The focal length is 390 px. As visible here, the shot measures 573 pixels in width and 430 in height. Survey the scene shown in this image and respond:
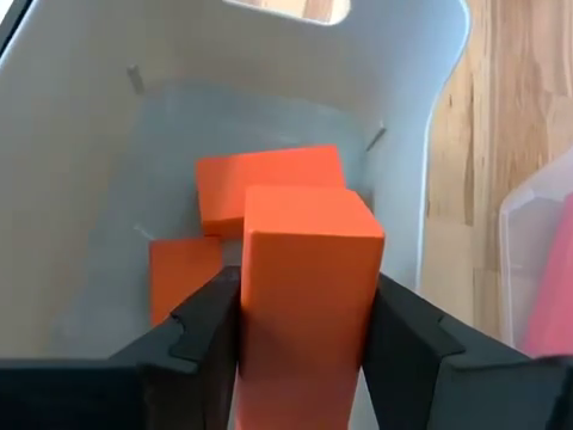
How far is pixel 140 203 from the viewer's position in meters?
0.177

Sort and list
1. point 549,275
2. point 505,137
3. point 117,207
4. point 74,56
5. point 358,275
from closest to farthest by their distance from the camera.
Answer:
1. point 358,275
2. point 74,56
3. point 117,207
4. point 549,275
5. point 505,137

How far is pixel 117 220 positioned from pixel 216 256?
0.171ft

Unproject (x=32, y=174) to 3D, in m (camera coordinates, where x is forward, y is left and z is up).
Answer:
(0.127, 0.087, 0.014)

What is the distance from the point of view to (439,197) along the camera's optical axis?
8.16 inches

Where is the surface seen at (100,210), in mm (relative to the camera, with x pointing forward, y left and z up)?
(173, 86, 2)

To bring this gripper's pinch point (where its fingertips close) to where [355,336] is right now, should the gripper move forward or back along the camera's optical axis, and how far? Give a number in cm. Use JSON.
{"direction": "back", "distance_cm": 2.2}

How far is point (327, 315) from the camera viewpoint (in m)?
0.086

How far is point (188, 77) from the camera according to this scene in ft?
0.656

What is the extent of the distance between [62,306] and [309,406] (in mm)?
118

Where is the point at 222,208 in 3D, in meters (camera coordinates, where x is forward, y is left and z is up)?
(0.153, 0.026, 0.003)

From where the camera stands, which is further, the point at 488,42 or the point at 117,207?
the point at 488,42

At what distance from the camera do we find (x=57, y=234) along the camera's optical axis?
0.151m

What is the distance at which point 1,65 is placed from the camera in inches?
4.12

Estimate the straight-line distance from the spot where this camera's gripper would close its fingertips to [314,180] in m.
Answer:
0.063

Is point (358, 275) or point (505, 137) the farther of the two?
point (505, 137)

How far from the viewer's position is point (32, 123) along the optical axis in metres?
0.122

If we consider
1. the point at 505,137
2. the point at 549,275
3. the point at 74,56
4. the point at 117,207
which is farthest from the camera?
the point at 505,137

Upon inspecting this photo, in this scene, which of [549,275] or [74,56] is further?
[549,275]

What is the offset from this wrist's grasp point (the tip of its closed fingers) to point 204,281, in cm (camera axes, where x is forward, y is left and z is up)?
(4.7, 3.7, -0.7)

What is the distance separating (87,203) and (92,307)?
46mm

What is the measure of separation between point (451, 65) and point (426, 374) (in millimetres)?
114

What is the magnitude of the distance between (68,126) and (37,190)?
2.8 centimetres

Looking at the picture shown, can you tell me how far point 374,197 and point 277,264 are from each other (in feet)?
0.380

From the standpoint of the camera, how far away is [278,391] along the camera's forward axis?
9.2cm

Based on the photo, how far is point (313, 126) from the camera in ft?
0.679

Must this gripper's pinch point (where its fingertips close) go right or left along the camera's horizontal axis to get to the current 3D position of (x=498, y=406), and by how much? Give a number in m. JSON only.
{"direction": "right", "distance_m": 0.024}
